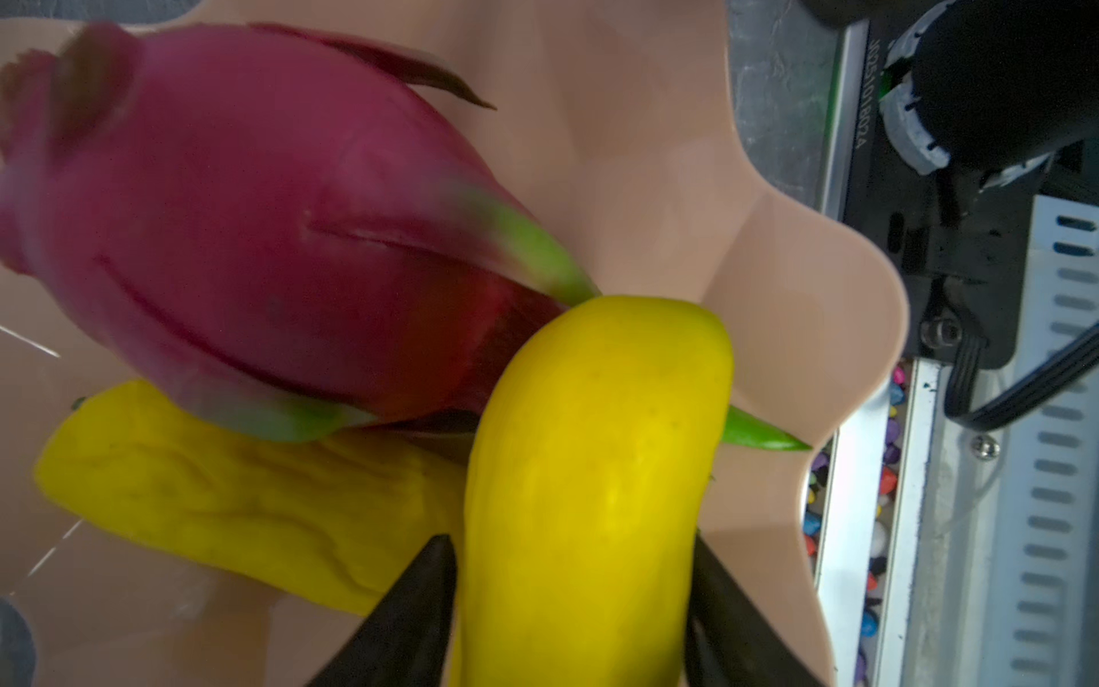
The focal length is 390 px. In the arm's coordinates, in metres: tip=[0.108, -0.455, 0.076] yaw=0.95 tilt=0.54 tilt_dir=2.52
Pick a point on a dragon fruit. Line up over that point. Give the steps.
Dragon fruit: pixel (257, 218)
Going straight down, the gripper lands at: (549, 561)
Error right in the picture ≈ -0.048 m
Error up in the picture ≈ 0.068 m
Picture right, in the arm's axes = (cos(yaw), sin(yaw)) = (cos(0.95), sin(0.95)) = (0.582, 0.813)
Picture up, in the arm's axes = (-sin(yaw), cos(yaw)) = (-0.813, 0.582)
Move = error right × picture right + error up × picture up = -0.048 × (0.582, 0.813) + 0.068 × (-0.813, 0.582) = (-0.083, 0.001) m
Goal = tip + move = (0.108, -0.455) + (-0.083, 0.001) = (0.025, -0.454) m
Length of the move = √((-0.083)² + 0.001²) = 0.083 m
Lined up already (within 0.02 m)? 0.083 ≥ 0.02, so no
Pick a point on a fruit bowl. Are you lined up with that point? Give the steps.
Fruit bowl: pixel (608, 141)
Going straight down, the gripper lands at: (549, 561)
Error right in the picture ≈ 0.020 m
Error up in the picture ≈ 0.114 m
Picture right, in the arm's axes = (cos(yaw), sin(yaw)) = (cos(0.95), sin(0.95)) = (0.582, 0.813)
Picture up, in the arm's axes = (-sin(yaw), cos(yaw)) = (-0.813, 0.582)
Move = error right × picture right + error up × picture up = 0.020 × (0.582, 0.813) + 0.114 × (-0.813, 0.582) = (-0.081, 0.083) m
Goal = tip + move = (0.108, -0.455) + (-0.081, 0.083) = (0.027, -0.372) m
Length of the move = √((-0.081)² + 0.083²) = 0.116 m
Lined up (within 0.02 m)? 0.116 ≥ 0.02, so no
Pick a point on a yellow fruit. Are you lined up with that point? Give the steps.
Yellow fruit: pixel (604, 416)
Going straight down, the gripper lands at: (549, 561)
Error right in the picture ≈ 0.010 m
Error up in the picture ≈ 0.036 m
Picture right, in the arm's axes = (cos(yaw), sin(yaw)) = (cos(0.95), sin(0.95)) = (0.582, 0.813)
Picture up, in the arm's axes = (-sin(yaw), cos(yaw)) = (-0.813, 0.582)
Move = error right × picture right + error up × picture up = 0.010 × (0.582, 0.813) + 0.036 × (-0.813, 0.582) = (-0.023, 0.029) m
Goal = tip + move = (0.108, -0.455) + (-0.023, 0.029) = (0.085, -0.426) m
Length of the move = √((-0.023)² + 0.029²) = 0.037 m
Lined up (within 0.02 m)? 0.037 ≥ 0.02, so no
